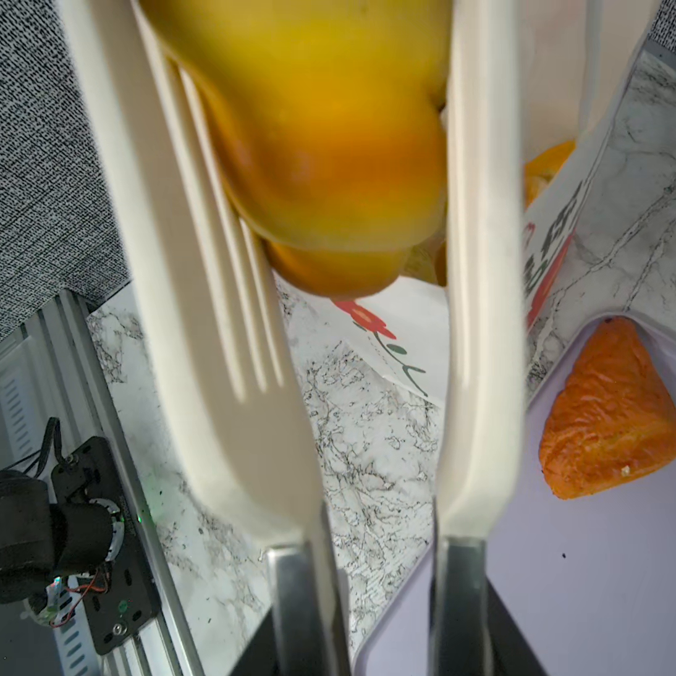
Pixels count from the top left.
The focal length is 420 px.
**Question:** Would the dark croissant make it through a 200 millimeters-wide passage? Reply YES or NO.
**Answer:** YES

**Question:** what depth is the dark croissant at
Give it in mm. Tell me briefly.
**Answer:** 311 millimeters or so.

